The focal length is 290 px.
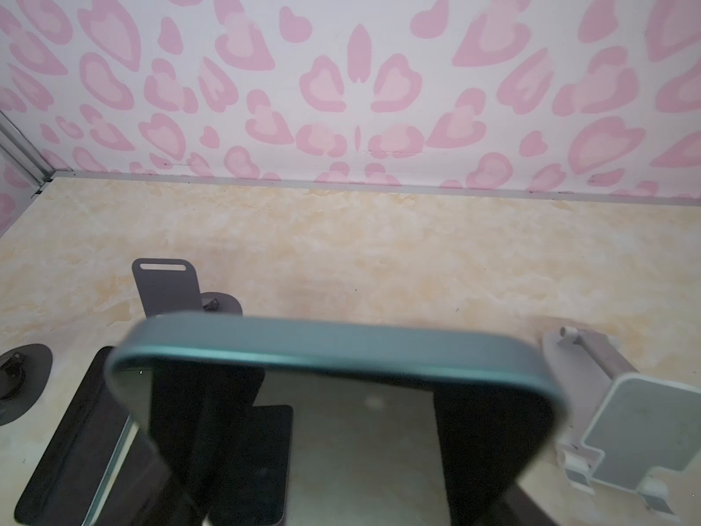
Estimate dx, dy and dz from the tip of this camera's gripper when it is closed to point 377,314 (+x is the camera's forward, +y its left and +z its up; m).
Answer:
(0.241, -0.039, -0.003)

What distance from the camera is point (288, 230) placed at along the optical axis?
0.40 metres

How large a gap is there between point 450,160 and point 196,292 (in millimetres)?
370

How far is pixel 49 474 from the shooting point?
0.784 ft

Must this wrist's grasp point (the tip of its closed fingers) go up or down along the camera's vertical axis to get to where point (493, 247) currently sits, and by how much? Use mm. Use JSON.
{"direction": "up", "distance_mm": 69}

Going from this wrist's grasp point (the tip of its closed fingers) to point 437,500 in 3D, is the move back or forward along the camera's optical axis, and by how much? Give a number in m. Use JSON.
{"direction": "back", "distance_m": 0.026}

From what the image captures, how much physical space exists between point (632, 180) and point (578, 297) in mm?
210

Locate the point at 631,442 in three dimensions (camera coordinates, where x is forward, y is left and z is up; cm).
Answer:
(23.2, -20.0, -12.1)

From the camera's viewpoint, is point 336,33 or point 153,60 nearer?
point 336,33

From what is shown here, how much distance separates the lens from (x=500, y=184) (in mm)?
458

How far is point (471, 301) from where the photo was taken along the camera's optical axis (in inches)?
13.57

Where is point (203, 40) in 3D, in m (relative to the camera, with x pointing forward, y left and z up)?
(0.336, 0.177, 0.249)

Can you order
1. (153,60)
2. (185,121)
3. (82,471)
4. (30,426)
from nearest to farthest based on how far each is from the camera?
(82,471) < (30,426) < (153,60) < (185,121)

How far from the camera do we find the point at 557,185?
1.482ft

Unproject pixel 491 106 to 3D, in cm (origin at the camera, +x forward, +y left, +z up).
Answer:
(37.4, -16.7, 17.6)

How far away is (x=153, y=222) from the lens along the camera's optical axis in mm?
413

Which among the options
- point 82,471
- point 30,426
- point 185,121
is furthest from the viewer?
point 185,121

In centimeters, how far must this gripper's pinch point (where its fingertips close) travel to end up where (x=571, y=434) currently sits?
28.1

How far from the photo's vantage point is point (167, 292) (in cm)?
25.2

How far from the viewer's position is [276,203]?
0.43 metres

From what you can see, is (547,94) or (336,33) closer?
(336,33)

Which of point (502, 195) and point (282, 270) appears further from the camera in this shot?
point (502, 195)

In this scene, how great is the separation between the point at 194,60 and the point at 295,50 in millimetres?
134

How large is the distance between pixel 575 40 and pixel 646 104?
118 mm

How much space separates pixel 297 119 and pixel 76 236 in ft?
1.20

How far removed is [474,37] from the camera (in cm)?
32.2

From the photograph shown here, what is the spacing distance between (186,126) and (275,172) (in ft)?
0.47
